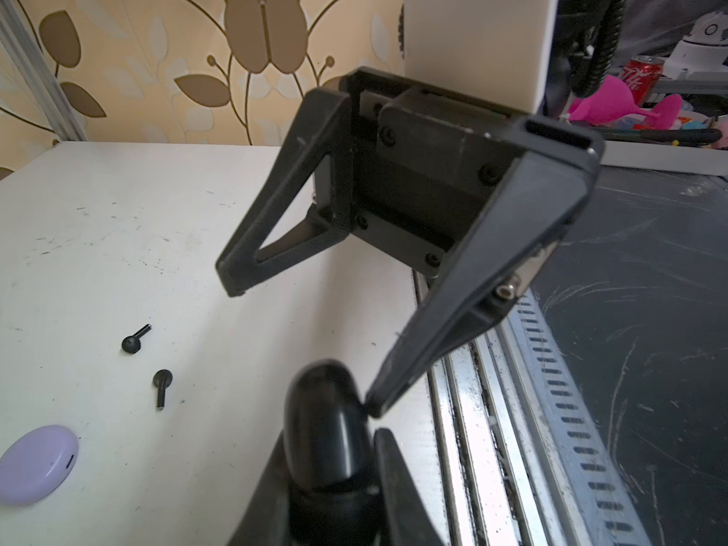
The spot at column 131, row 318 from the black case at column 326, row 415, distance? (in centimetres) The distance is about 34.3 centimetres.
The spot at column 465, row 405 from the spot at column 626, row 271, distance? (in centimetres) The distance is about 28.3 centimetres.
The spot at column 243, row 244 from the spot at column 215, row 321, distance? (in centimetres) The distance is about 25.7 centimetres.
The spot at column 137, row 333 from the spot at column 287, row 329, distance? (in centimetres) The distance is about 15.5 centimetres.
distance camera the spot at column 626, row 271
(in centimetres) The camera is 40.0 centimetres from the spot at column 626, row 271.
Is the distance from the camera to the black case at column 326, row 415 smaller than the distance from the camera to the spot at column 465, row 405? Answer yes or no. yes
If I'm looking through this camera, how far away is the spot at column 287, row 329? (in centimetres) The depth is 31.7 centimetres.
